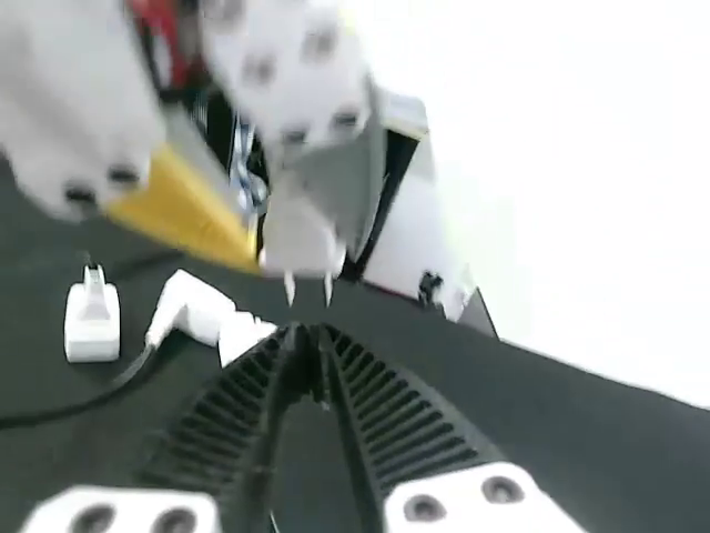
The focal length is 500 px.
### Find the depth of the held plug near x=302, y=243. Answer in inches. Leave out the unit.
5.4

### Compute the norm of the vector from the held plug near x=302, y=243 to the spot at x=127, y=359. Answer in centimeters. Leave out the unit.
23.4

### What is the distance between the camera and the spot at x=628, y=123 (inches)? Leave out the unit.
38.4

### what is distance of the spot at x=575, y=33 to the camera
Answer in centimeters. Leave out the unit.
110.4

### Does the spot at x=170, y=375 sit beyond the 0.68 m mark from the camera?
no

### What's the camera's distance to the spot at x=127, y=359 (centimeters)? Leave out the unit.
32.0

